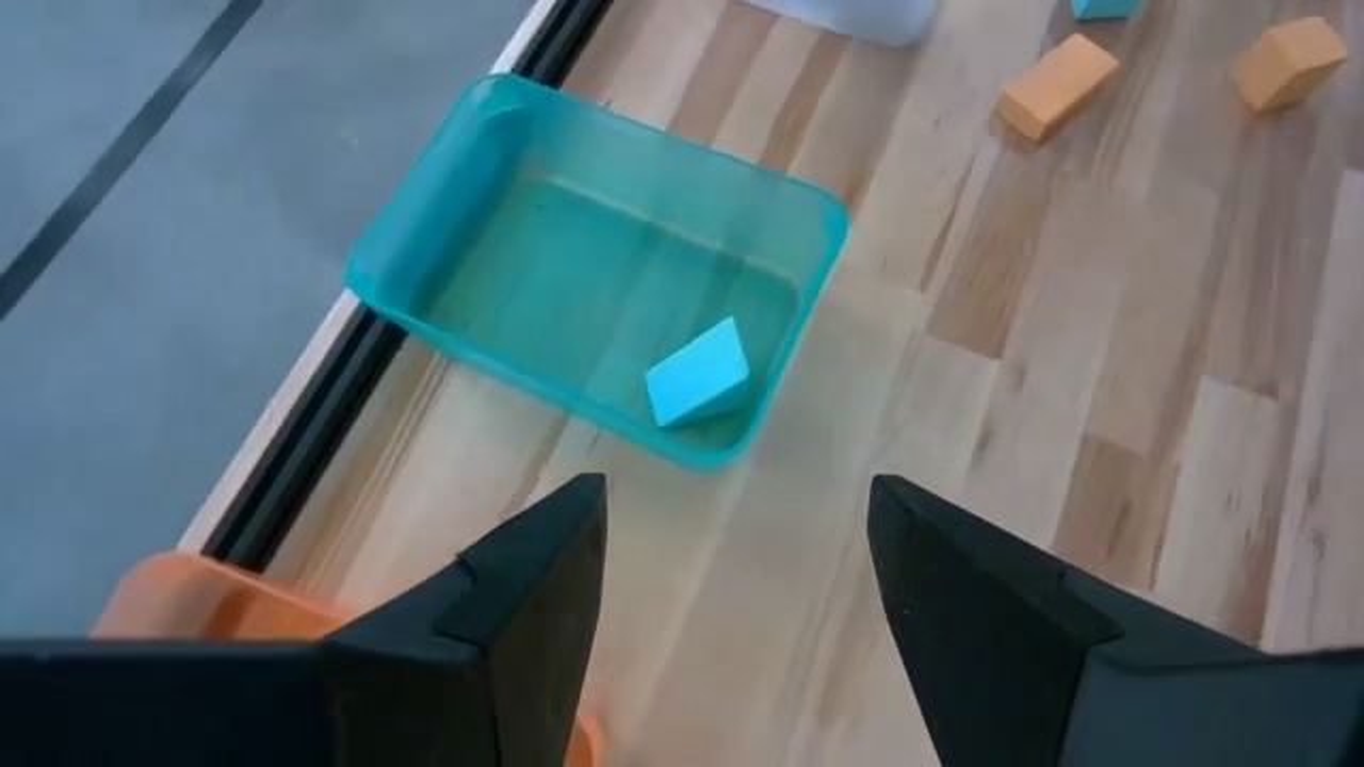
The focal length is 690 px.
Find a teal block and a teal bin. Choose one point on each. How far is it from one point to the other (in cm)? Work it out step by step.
Teal block: pixel (697, 380), depth ≈ 30.4 cm
Teal bin: pixel (576, 235), depth ≈ 35.7 cm
Difference across the image ≈ 9.8 cm
Depth difference = 35.7 − 30.4 = 5.3 cm
Straight-line distance = √(difference across the image² + depth difference²) = √(9.8² + 5.3²) = 11.1 cm
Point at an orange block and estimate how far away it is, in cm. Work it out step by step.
Pixel: (1045, 96)
Edges: (1011, 123), (1100, 47)
Size in the image = √((1100 − 1011)² + (123 − 47)²) = 117 px
Actual size ≈ 6.5 cm
Depth = focal length × actual size / size in the image = 690 × 6.5 / 117 = 38.3 cm
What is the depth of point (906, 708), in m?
0.280
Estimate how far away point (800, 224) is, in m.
0.312
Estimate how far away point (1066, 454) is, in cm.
31.1
